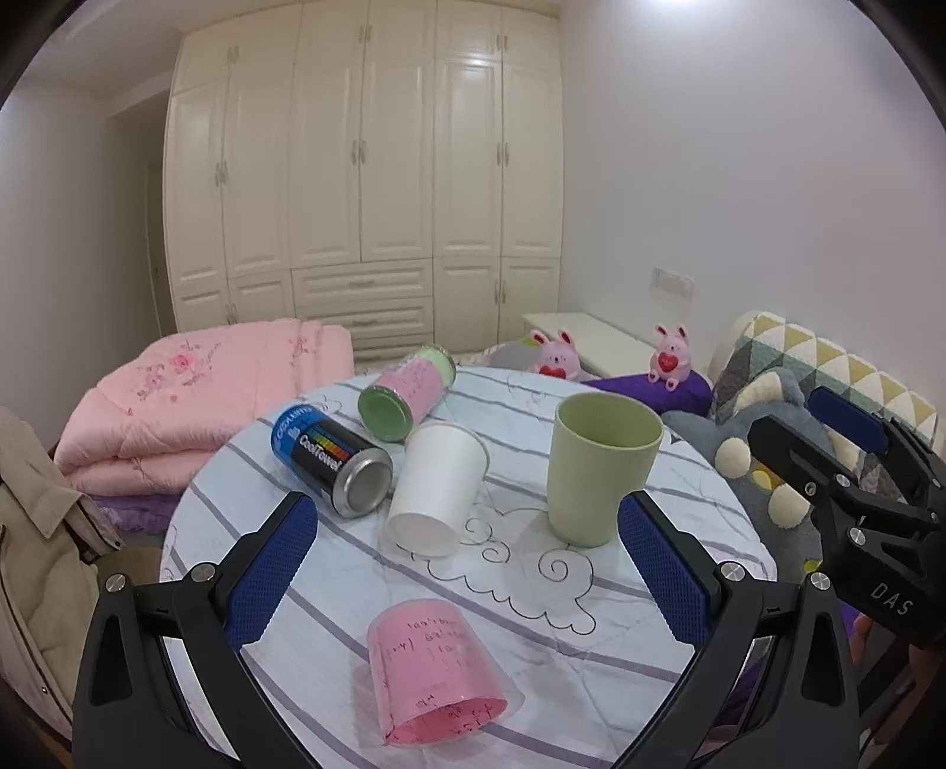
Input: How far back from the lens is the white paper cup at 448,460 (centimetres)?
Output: 26.5 cm
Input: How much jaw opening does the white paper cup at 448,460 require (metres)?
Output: 0.057 m
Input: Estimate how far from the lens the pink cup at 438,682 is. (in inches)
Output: 4.4 in
